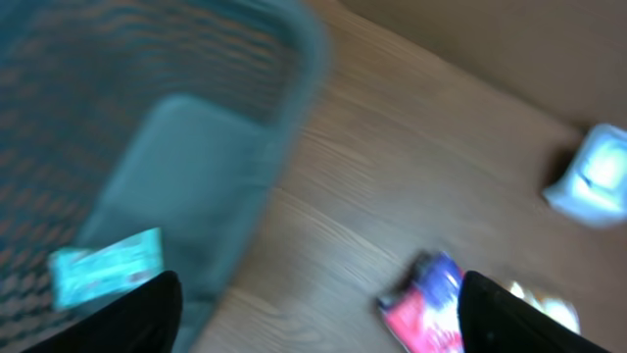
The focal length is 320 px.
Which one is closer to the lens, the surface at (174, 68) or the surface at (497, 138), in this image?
The surface at (174, 68)

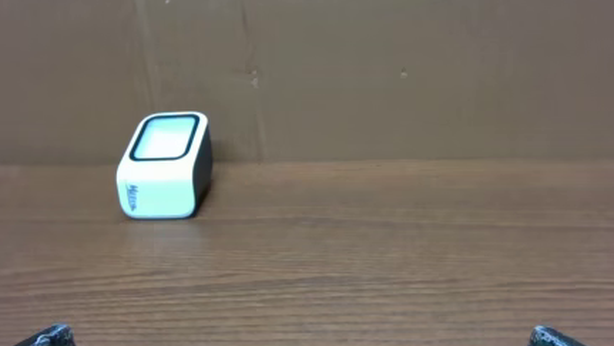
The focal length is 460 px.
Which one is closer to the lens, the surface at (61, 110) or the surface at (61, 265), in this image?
The surface at (61, 265)

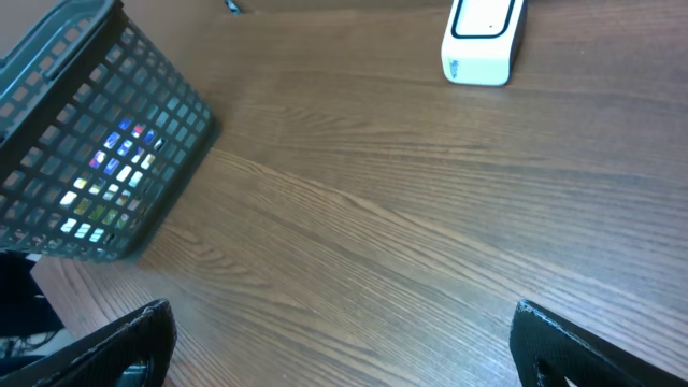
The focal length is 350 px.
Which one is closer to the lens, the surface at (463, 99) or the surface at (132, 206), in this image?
The surface at (463, 99)

